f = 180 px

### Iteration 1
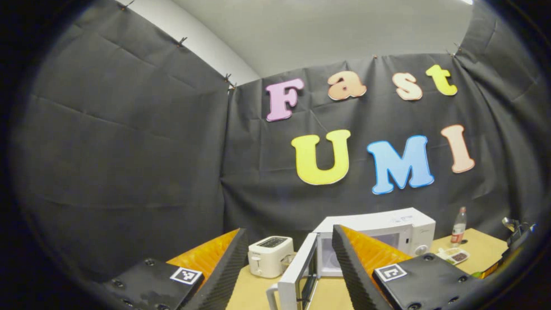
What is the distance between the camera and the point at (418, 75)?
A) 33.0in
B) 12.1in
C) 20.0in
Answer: A
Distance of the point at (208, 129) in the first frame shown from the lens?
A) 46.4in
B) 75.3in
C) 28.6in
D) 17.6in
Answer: A

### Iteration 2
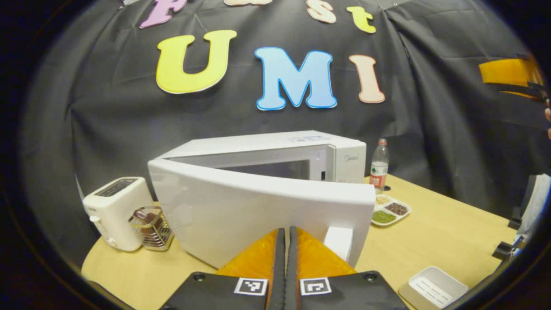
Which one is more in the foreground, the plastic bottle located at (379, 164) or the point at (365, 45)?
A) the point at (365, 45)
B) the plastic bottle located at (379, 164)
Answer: B
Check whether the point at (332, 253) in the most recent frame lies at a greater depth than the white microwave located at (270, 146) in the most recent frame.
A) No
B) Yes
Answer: A

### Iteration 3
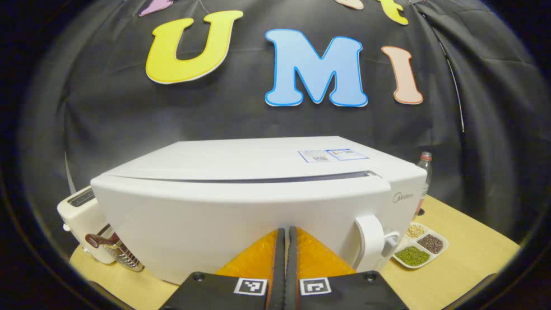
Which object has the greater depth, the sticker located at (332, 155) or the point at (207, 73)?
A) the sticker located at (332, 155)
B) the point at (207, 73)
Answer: B
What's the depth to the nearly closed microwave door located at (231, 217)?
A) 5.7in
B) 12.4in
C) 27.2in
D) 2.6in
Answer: A
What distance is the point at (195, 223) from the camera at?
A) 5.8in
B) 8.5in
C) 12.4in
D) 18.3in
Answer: A
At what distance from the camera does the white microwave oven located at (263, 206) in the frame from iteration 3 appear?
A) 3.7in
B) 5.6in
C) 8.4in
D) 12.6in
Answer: B
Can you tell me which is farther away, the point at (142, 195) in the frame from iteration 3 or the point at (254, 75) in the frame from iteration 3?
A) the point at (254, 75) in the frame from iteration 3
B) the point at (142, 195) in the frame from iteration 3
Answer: A
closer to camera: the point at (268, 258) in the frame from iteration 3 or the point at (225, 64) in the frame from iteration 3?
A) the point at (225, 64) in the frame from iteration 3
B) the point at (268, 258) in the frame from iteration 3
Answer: B
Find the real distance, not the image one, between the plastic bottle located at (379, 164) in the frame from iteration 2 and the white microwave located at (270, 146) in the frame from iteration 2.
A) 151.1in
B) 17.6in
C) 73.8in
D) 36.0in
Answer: B
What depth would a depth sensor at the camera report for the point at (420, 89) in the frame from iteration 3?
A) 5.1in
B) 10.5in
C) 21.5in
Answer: C
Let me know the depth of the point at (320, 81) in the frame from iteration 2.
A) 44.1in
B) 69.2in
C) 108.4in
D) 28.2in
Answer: D
